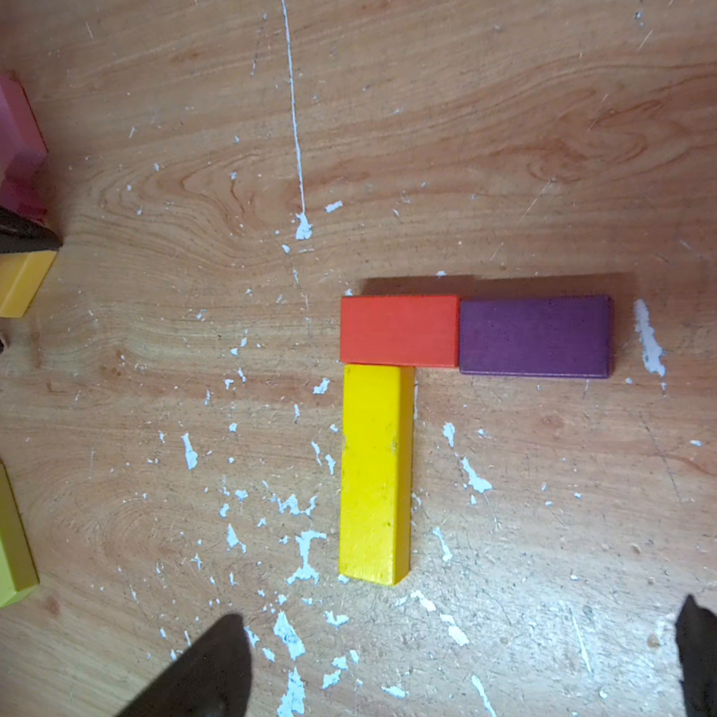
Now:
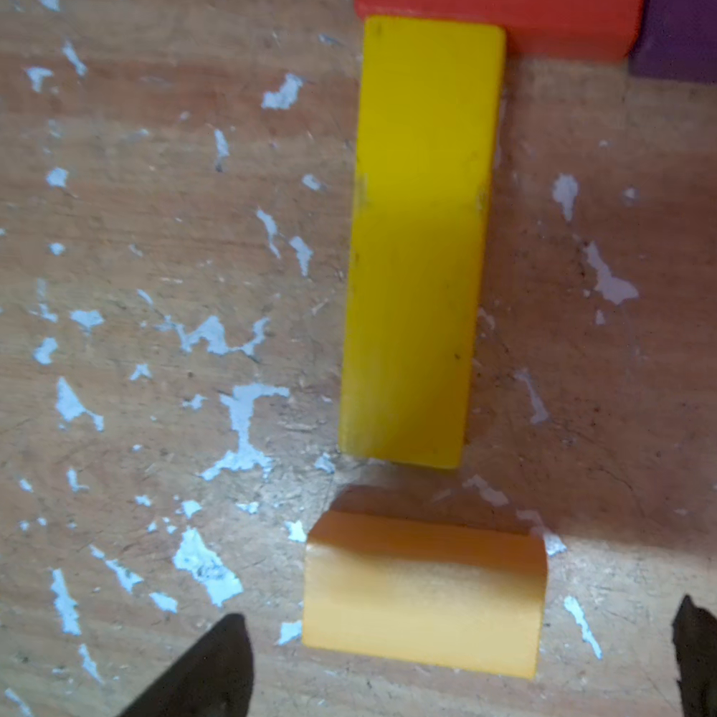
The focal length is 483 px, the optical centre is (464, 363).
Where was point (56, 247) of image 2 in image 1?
[231, 459]
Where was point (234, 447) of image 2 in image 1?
[301, 565]
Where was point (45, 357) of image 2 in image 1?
[223, 513]
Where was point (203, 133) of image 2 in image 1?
[289, 405]
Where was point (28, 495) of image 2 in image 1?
[212, 585]
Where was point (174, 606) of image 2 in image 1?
[273, 658]
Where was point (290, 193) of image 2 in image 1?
[325, 433]
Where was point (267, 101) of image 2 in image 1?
[315, 390]
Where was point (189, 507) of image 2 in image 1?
[281, 599]
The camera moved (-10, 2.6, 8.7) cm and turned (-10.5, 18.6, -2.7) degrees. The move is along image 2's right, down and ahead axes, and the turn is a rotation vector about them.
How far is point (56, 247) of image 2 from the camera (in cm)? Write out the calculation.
Same point in image 1: (231, 459)
Lens distortion: small, but non-square pixels can throw off triangulation
Depth by eye ≈ 12.9 cm
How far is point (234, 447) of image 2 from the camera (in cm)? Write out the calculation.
Same point in image 1: (301, 565)
Lens distortion: small, but non-square pixels can throw off triangulation
Depth by eye ≈ 13.4 cm
